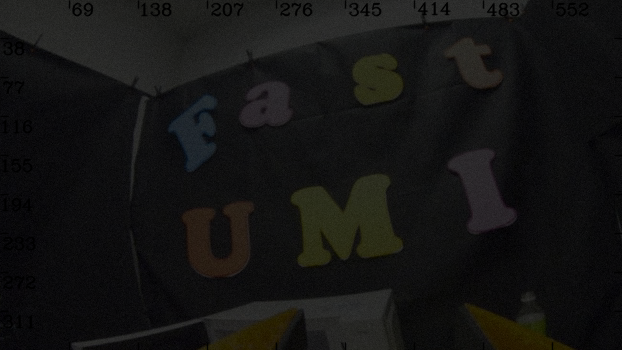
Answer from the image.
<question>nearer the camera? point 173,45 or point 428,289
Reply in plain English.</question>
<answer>Comparing point 173,45 with point 428,289, the nearer to the camera is point 428,289.</answer>
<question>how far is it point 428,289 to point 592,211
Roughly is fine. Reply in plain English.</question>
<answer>Taking depth into account, point 428,289 and point 592,211 are 601 mm apart.</answer>
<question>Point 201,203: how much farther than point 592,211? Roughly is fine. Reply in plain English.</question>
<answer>Subtracting the depth of point 592,211 from that of point 201,203 gives 499 mm.</answer>
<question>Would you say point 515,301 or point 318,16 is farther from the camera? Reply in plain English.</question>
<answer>Checking point 515,301 against point 318,16, the farther from the camera turns out to be point 318,16.</answer>
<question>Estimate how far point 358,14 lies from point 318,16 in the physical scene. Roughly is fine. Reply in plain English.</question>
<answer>The real-world distance between point 318,16 and point 358,14 is approximately 257 mm.</answer>
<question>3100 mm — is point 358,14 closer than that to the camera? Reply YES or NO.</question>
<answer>YES</answer>
